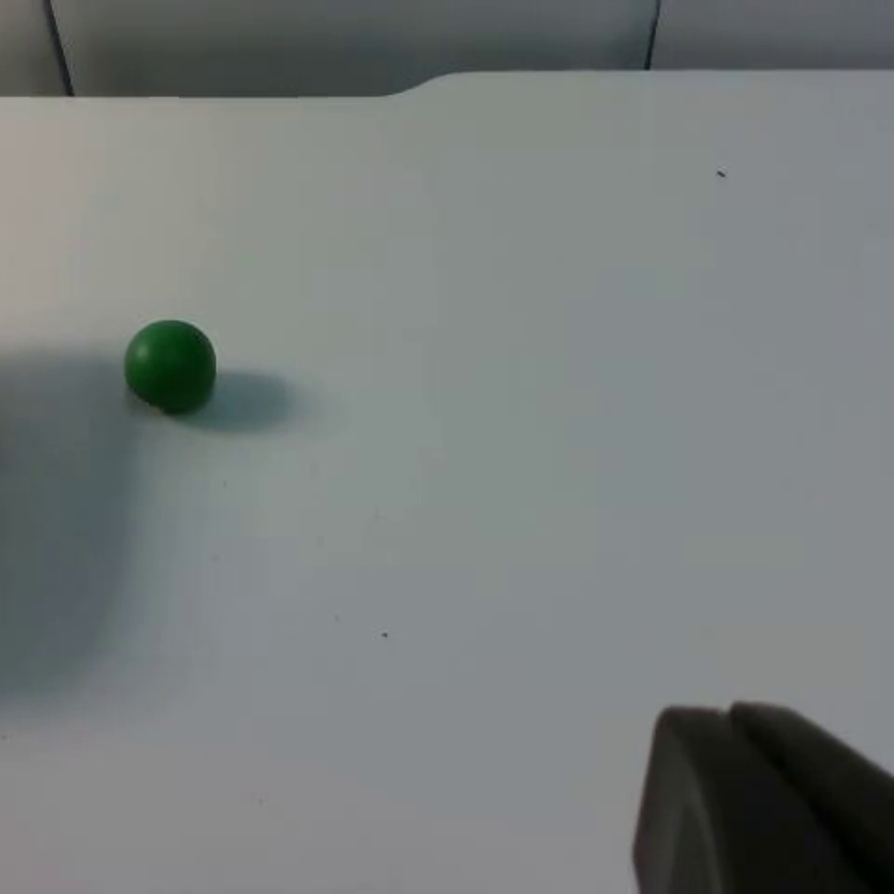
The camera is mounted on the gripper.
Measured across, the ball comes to 4.2 centimetres.
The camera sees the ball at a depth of 53.3 centimetres.
